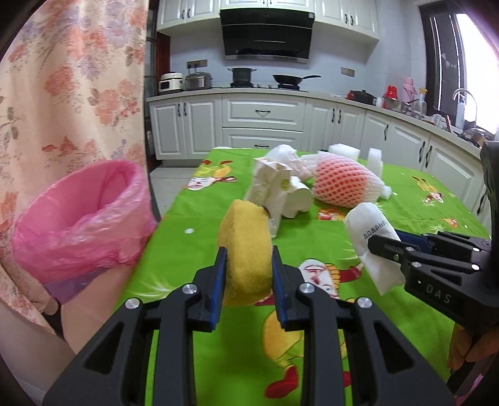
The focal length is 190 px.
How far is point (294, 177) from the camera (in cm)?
26.7
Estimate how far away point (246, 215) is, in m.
0.122
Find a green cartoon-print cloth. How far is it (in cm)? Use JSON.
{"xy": [167, 262], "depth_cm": 20.1}
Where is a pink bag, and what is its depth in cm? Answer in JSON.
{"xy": [92, 223], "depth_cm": 13.2}
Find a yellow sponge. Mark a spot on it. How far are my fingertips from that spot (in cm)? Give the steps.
Where the fingertips would meet: at (248, 256), depth ≈ 13.1 cm
Yellow sponge: at (243, 233), depth ≈ 11.3 cm
Ahead = object depth − fingertip depth = 11.3 − 13.1 = -1.8 cm
Right of the fingertips ≈ -0.3 cm
Down from the fingertips ≈ -1.8 cm
Straight-line distance = √(ahead² + right² + down²) = √((-1.8)² + (-0.3)² + (-1.8)²) = 2.6 cm
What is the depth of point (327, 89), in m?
1.770
